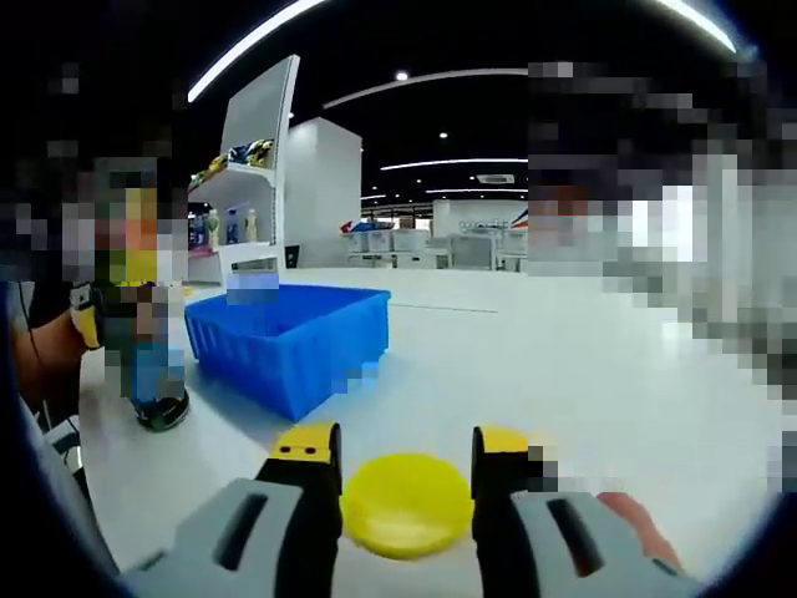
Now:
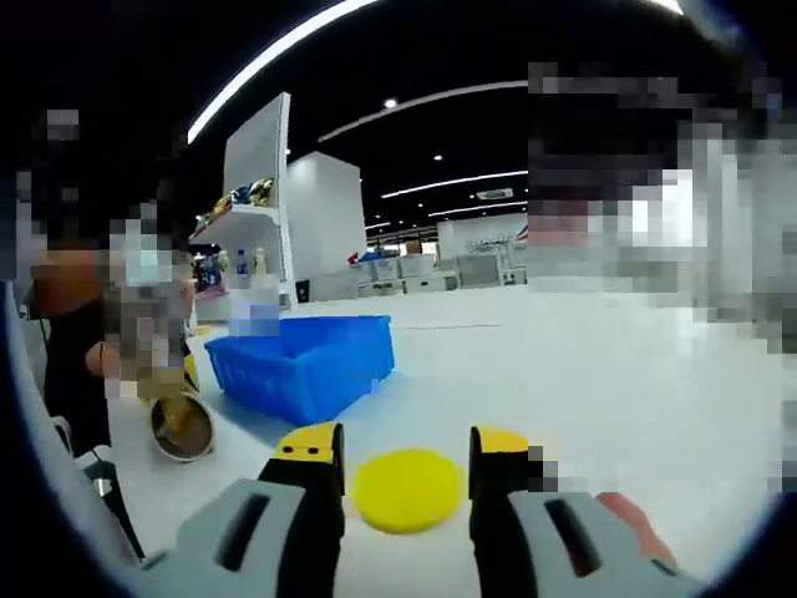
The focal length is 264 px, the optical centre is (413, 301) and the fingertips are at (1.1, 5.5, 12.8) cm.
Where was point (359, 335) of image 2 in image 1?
[354, 311]
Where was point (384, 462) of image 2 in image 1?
[383, 468]
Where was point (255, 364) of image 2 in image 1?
[236, 337]
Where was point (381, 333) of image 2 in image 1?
[378, 310]
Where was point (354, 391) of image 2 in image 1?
[344, 374]
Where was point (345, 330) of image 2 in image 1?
[339, 305]
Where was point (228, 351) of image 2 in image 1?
[205, 318]
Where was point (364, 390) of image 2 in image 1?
[355, 374]
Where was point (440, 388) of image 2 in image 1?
[439, 377]
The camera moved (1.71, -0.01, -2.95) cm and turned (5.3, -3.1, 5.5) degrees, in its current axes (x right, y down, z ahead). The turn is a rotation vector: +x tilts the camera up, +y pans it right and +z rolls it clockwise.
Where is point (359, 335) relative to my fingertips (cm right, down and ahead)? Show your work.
Match in image 1: (354, 311)
Lens distortion: small
Corrected for the turn = (354, 311) rotated by (-5.3, 3.1, -5.5) degrees = (371, 340)
Shift in x = 371 - 359 = 12 px
Pixels from centre = 371 - 413 = -42 px
Depth = (focal length * move right - pixels from centre * move ahead) / shift = (264 * 1.71 - (-42) * (-2.95)) / 12 = (451.44 - 123.9) / 12 = 327.54 / 12 = 27.3 cm
Right of the camera: about -5.7 cm
Down from the camera: about 3.6 cm
Offset = (right, down, depth) - fingertips = (-5.7, 3.6, 27.3) - (1.1, 5.5, 12.8) = (-6.8, -1.9, 14.5) cm
Between the fingers? no
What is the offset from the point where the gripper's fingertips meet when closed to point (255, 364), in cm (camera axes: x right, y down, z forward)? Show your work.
Match in image 1: (236, 337)
Lens distortion: too large to triangulate
Depth: about 21.5 cm
Right of the camera: about -15.1 cm
Down from the camera: about 6.0 cm
Offset = (right, down, depth) - fingertips = (-15.1, 6.0, 21.5) - (1.1, 5.5, 12.8) = (-16.2, 0.5, 8.7) cm
Between the fingers? no
